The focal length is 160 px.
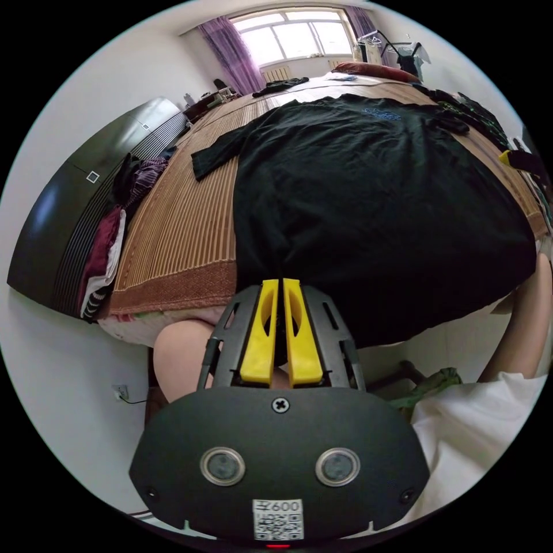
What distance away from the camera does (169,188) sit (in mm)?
444

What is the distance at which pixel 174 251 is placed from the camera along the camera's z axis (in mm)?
292

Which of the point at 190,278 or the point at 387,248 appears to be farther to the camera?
the point at 190,278

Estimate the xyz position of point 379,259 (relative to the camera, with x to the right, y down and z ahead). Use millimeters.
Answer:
(120, -27, 172)

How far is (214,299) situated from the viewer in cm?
22.2

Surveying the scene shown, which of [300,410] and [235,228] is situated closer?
[300,410]

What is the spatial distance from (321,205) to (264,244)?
0.102 m

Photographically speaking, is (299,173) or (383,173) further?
(299,173)

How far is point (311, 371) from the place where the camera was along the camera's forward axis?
0.064 m

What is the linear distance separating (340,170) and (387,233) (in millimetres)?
143

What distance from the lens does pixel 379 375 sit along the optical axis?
0.562 m

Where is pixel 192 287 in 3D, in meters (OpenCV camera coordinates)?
(-0.141, 0.009, 0.242)

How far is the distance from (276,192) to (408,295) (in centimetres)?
26.0

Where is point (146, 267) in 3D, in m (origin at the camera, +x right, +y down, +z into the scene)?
(-0.321, -0.035, 0.313)

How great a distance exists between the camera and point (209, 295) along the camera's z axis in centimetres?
22.6

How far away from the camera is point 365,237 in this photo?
182 millimetres

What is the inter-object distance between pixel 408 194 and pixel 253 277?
0.262 metres

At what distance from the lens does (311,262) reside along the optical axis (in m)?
0.200

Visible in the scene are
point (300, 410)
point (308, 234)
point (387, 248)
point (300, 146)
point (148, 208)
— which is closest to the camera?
point (300, 410)

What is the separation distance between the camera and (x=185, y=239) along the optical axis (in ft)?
0.965

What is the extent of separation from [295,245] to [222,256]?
0.117 metres

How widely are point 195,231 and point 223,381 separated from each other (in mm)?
309

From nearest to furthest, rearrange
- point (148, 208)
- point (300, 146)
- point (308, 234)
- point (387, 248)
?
point (387, 248) < point (308, 234) < point (300, 146) < point (148, 208)
